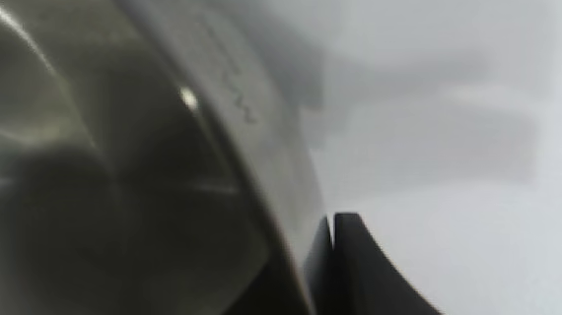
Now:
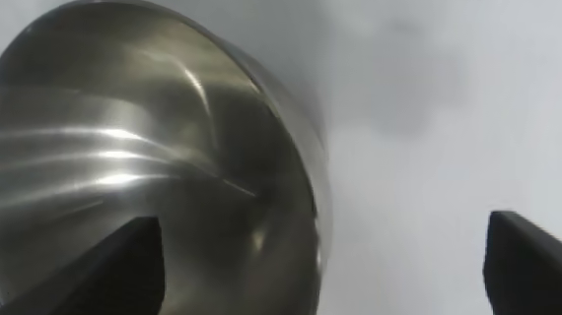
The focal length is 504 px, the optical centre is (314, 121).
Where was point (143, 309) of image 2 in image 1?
on the gripper
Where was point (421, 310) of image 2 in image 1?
out of view
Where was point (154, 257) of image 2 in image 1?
on the gripper
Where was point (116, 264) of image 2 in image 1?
on the gripper
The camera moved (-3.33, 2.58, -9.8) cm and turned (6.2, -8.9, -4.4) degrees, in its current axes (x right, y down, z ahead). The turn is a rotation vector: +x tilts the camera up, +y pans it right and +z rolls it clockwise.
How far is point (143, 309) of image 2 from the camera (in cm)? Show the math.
Match in image 1: it moves with the camera, so can't triangulate
Depth by eye ≈ 10.9 cm
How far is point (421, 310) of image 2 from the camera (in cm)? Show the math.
Match in image 1: out of view, so can't triangulate
Depth by eye ≈ 20.6 cm
